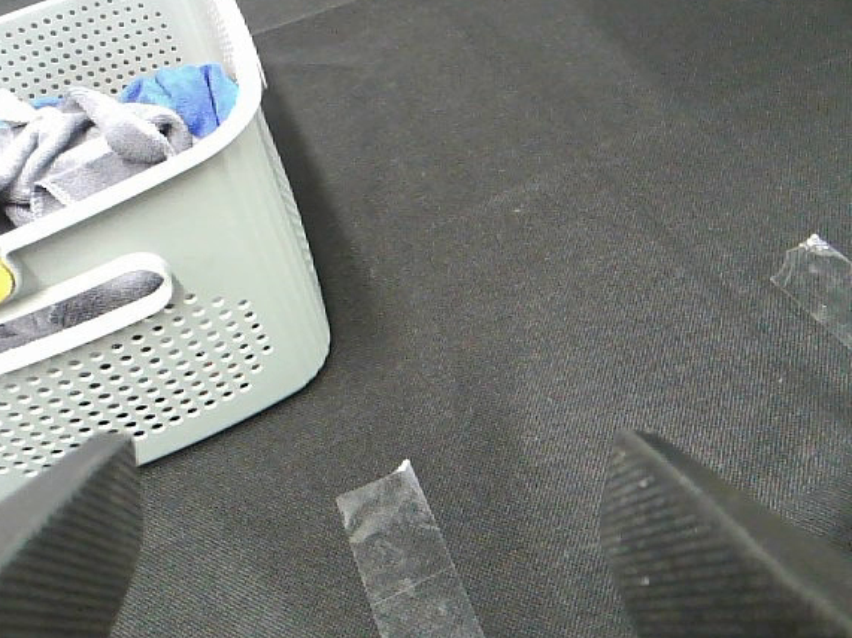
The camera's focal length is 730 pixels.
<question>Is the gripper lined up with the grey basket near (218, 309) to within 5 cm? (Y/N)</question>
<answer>N</answer>
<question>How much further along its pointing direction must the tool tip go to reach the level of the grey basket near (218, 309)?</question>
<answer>about 23.2 cm</answer>
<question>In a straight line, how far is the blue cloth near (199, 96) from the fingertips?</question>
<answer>about 44.4 cm</answer>
